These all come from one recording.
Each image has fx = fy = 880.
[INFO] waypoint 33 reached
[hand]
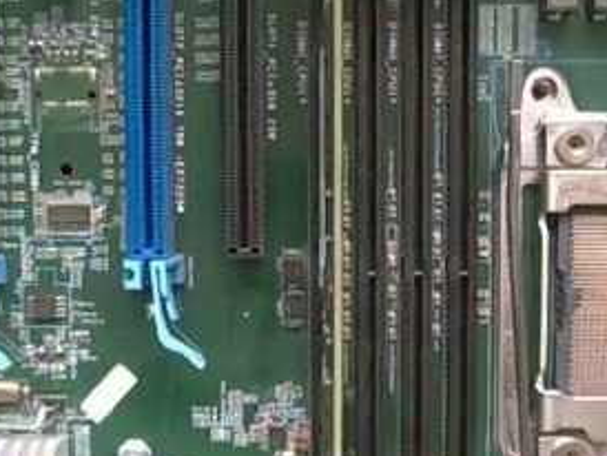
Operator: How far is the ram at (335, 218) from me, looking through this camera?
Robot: 0.195 m
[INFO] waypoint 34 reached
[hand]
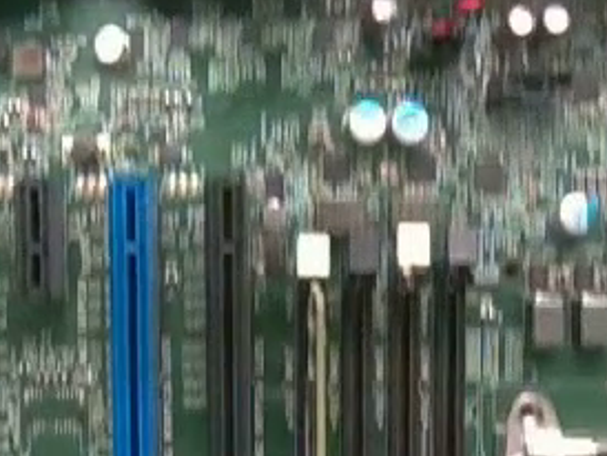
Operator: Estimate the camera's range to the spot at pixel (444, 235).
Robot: 0.193 m
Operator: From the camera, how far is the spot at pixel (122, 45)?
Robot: 0.193 m
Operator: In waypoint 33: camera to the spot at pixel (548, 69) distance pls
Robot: 0.197 m
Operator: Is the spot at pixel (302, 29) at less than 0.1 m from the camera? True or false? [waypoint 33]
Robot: False
